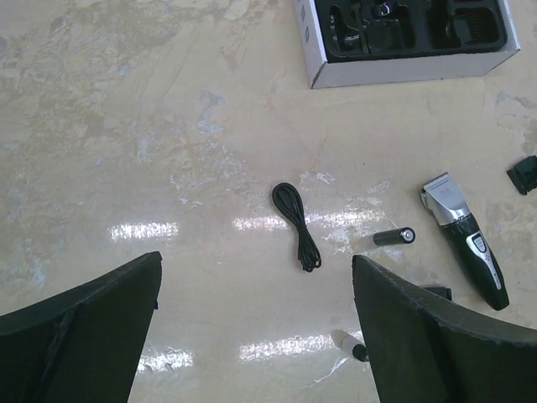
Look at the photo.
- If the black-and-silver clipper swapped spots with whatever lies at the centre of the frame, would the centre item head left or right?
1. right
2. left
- 1
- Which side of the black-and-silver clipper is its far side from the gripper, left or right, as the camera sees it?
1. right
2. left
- 1
